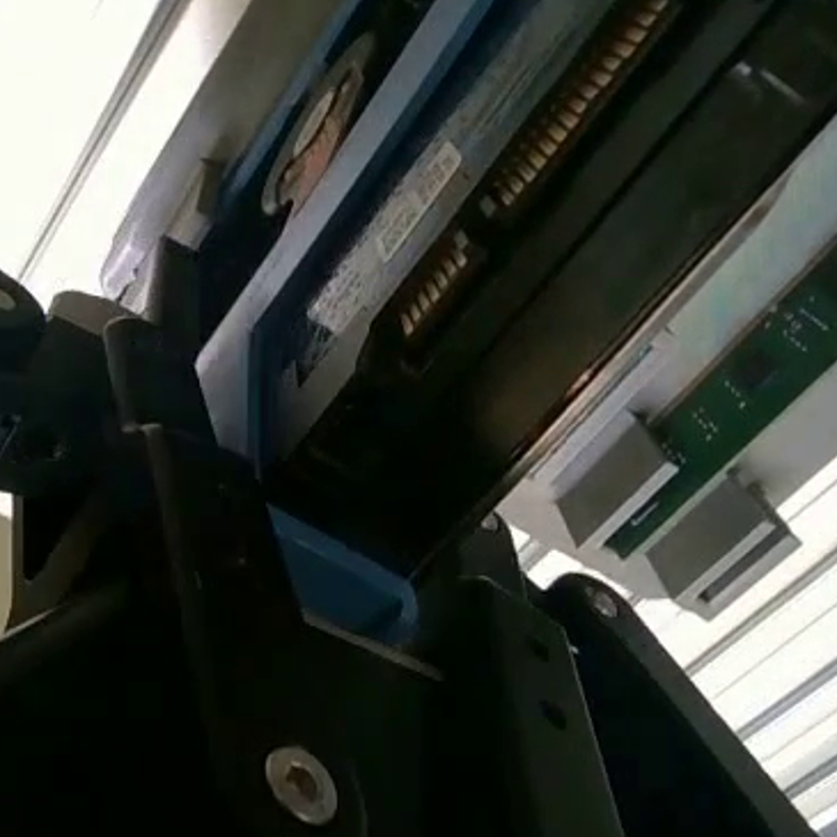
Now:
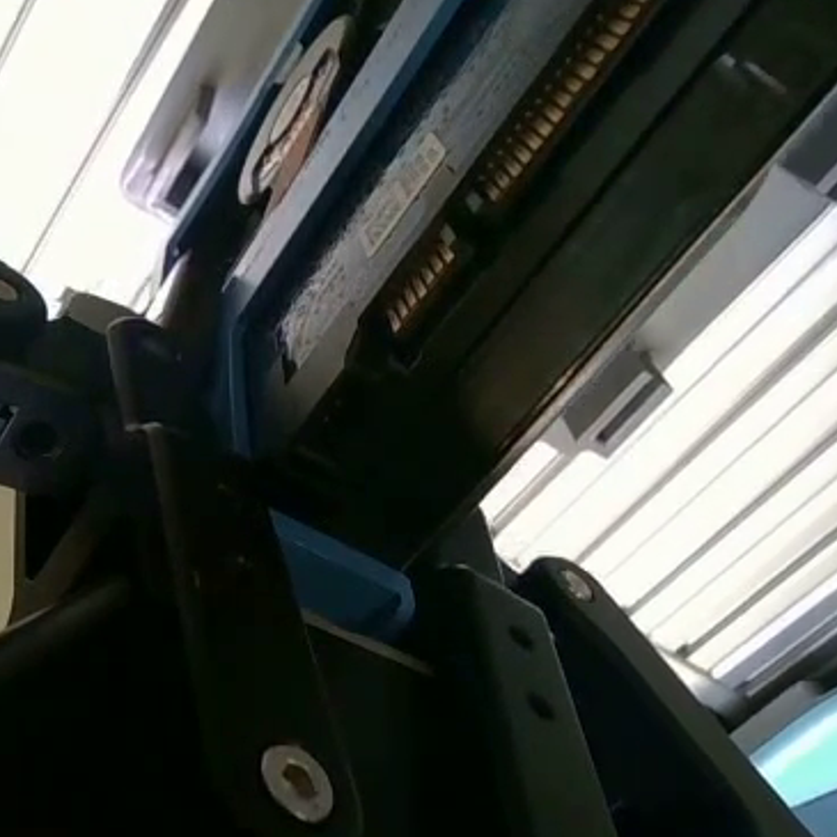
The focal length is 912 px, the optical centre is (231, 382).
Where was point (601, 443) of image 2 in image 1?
[704, 604]
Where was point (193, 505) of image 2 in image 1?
on the gripper
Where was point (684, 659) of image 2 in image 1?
hidden
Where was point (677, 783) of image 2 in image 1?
on the gripper
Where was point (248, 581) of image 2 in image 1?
on the gripper
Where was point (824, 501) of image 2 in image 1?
out of view
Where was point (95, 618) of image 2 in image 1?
on the gripper
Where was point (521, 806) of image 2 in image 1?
on the gripper
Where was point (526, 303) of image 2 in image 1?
moved
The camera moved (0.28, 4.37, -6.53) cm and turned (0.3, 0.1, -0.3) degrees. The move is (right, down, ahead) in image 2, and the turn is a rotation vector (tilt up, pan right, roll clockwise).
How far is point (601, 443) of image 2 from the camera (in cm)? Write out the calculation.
Match in image 1: (704, 604)
Lens distortion: small
With the camera's turn undone = (704, 604) rotated by (-0.3, -0.1, 0.3) degrees = (701, 611)
Parallax in y = 611 - 443 = 168 px
Pixels from centre = 611 - 382 = 229 px
Depth = (focal length · move down - pixels from centre · move ahead) / parallax = (912 · 4.37 - 229 · (-6.53)) / 168 = (3985.44 - (-1495.37)) / 168 = 5480.81 / 168 = 32.6 cm
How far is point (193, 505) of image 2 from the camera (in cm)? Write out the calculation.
Match in image 1: it moves with the camera, so can't triangulate
Estimated depth ≈ 8.9 cm
